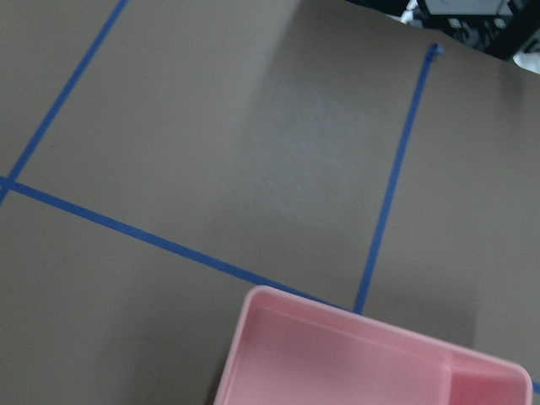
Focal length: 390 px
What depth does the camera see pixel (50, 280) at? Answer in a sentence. The depth of pixel (50, 280) is 399 mm.
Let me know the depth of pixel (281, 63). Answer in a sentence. Measured from the camera, pixel (281, 63) is 504 mm away.
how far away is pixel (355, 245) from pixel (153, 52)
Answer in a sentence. Taking depth into account, pixel (153, 52) and pixel (355, 245) are 343 mm apart.
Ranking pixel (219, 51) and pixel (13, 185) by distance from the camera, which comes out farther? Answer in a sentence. Looking at pixel (219, 51) and pixel (13, 185), the one further back is pixel (219, 51).
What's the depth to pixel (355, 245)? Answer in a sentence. Measured from the camera, pixel (355, 245) is 443 mm away.
